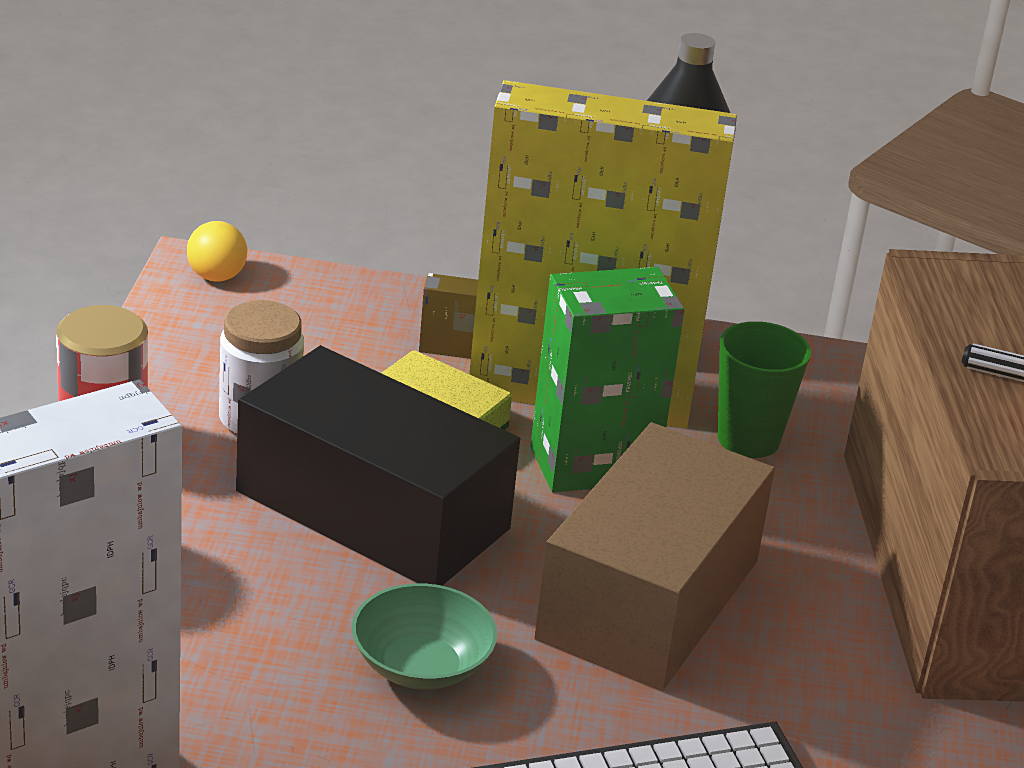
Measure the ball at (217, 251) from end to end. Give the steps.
Actual size: about 5.6 cm
Endpoints: (217, 221), (217, 281)
Apparent size = 281 - 221 = 60 px
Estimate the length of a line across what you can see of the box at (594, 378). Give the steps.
Actual size: about 11.2 cm
Endpoints: (539, 372), (672, 387)
Apparent size = sqrt((672 - 539)^2 + (387 - 372)^2) = 134 px
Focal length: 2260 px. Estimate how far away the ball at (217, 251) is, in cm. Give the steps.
Distance from the camera = focal length * actual size / apparent size = 2260 * 5.6 / 60 = 210.9 cm
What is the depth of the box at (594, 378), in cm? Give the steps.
Distance from the camera = focal length * actual size / apparent size = 2260 * 11.2 / 134 = 188.9 cm
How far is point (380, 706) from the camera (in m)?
1.66
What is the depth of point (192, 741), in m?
1.62
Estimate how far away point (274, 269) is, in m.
2.16
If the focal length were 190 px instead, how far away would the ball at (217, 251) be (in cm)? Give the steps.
Distance from the camera = focal length * actual size / apparent size = 190 * 5.6 / 60 = 17.7 cm
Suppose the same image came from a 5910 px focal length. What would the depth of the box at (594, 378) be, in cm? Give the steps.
Distance from the camera = focal length * actual size / apparent size = 5910 * 11.2 / 134 = 494.0 cm
